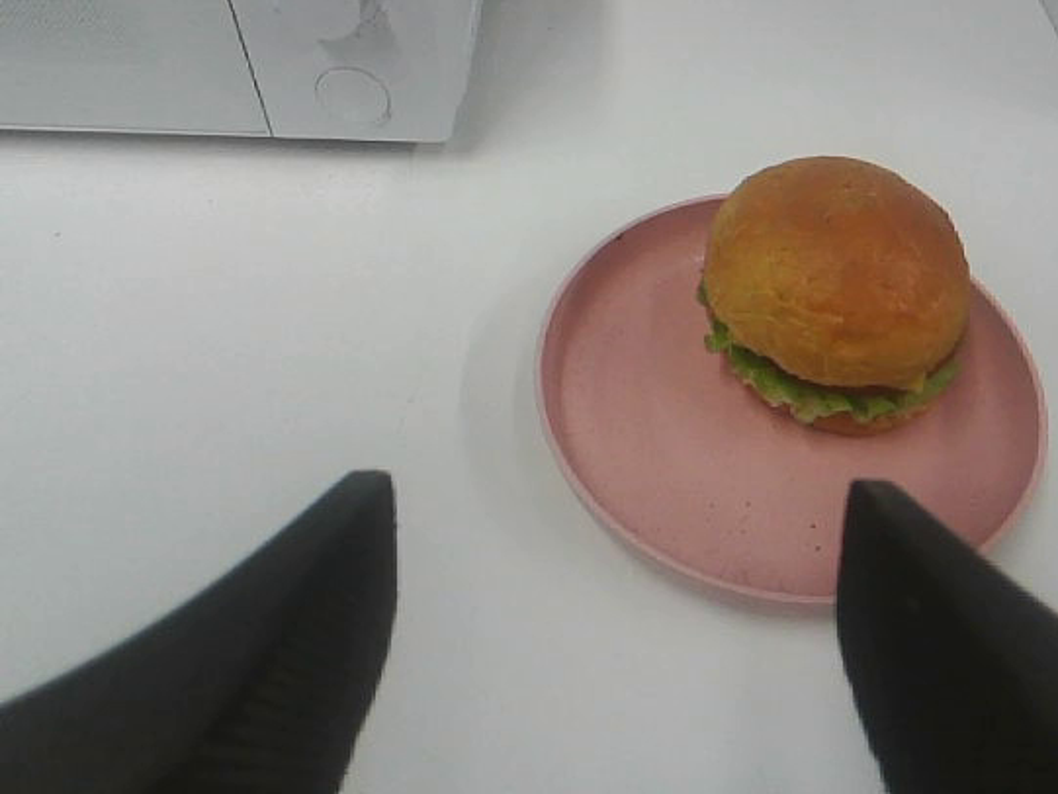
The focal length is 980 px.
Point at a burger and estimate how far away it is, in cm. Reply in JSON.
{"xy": [839, 292], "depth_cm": 35.3}
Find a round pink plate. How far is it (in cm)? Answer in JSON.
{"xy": [646, 413], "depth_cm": 40.5}
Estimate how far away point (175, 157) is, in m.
0.534
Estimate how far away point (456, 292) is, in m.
0.469
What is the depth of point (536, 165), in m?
0.523
